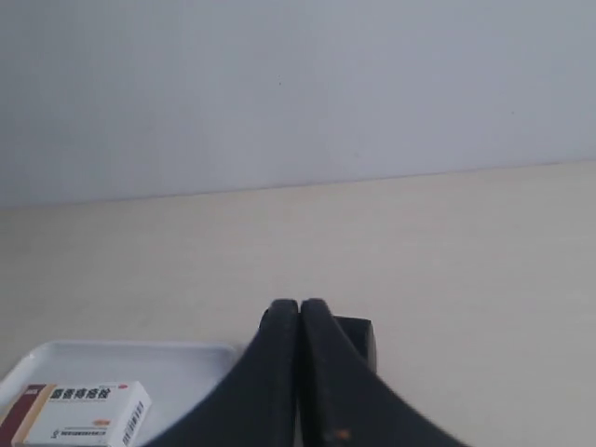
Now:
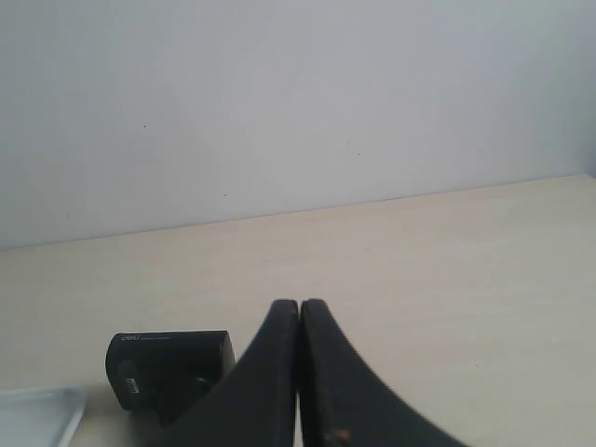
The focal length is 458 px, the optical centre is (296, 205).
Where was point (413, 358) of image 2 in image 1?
[569, 367]
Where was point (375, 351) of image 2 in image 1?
[524, 352]
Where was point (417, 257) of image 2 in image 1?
[576, 245]
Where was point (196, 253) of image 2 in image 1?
[328, 218]
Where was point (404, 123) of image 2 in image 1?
[572, 84]
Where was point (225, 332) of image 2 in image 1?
[368, 321]
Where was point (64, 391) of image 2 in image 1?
[219, 348]
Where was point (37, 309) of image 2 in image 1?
[190, 263]
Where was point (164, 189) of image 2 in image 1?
[297, 151]
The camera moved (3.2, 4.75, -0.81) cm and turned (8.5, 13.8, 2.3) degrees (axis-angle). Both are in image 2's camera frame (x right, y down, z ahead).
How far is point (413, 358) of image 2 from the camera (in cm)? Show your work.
Same point in image 1: (569, 367)
Lens distortion: small
With the camera's turn undone = (569, 367) rotated by (-8.5, -13.8, -2.3) degrees = (454, 417)
Shift in y = 417 - 358 = 59 px
Pixels from centre = 417 - 205 = 212 px
Depth = (focal length * move down - pixels from centre * move ahead) / shift = (458 * 4.75 - 212 * (-0.81)) / 59 = (2175.5 - (-171.72)) / 59 = 2347.22 / 59 = 39.8 cm
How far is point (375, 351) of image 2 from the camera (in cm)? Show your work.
Same point in image 1: (524, 352)
Lens distortion: small
With the camera's turn undone = (524, 352) rotated by (-8.5, -13.8, -2.3) degrees = (414, 408)
Shift in y = 408 - 351 = 57 px
Pixels from centre = 408 - 205 = 203 px
Depth = (focal length * move down - pixels from centre * move ahead) / shift = (458 * 4.75 - 203 * (-0.81)) / 57 = (2175.5 - (-164.43)) / 57 = 2339.93 / 57 = 41.1 cm
